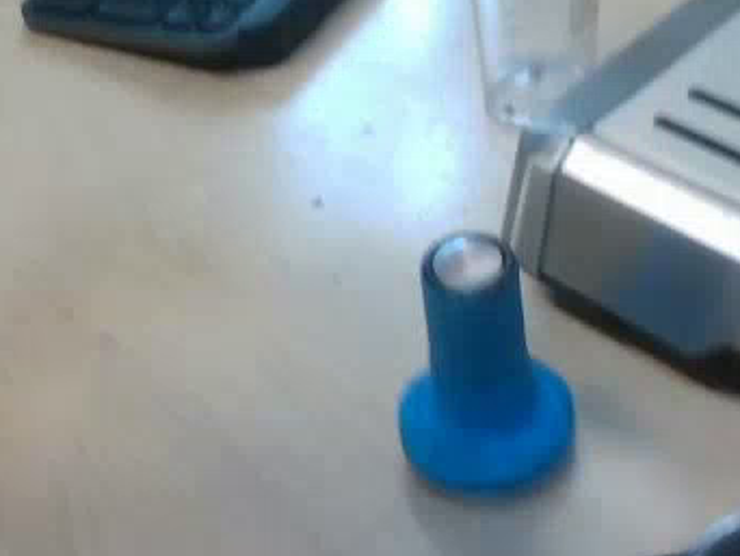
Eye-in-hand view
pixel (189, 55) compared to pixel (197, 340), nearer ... pixel (197, 340)
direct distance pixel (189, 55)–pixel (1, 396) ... 17.4 cm
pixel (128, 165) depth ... 50.4 cm
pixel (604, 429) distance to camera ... 38.1 cm
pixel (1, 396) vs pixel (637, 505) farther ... pixel (1, 396)
